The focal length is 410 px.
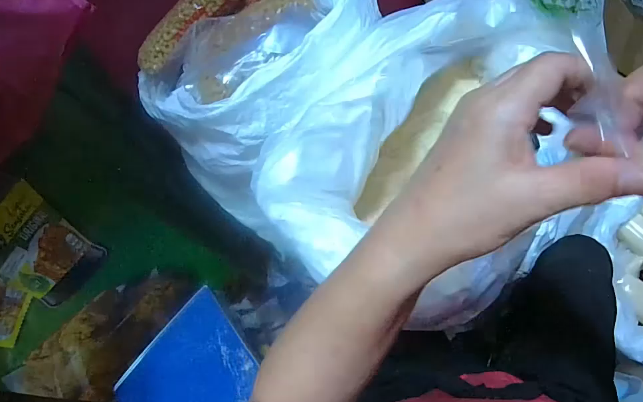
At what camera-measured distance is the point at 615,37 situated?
93.5 centimetres

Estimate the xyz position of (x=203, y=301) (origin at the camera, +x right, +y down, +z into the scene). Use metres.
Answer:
(-0.211, 0.160, 0.670)

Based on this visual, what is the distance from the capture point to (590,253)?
521 mm

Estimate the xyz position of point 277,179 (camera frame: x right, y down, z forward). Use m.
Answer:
(-0.042, -0.021, 0.389)

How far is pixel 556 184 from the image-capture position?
155 millimetres

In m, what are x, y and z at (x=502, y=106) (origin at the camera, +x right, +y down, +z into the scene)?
(0.076, -0.043, 0.163)

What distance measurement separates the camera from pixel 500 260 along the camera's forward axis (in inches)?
14.65

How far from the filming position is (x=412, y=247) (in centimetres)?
18.8

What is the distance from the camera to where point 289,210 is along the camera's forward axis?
389mm

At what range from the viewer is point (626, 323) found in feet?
1.62

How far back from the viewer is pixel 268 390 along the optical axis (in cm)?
27.8

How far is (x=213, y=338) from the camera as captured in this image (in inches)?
24.82
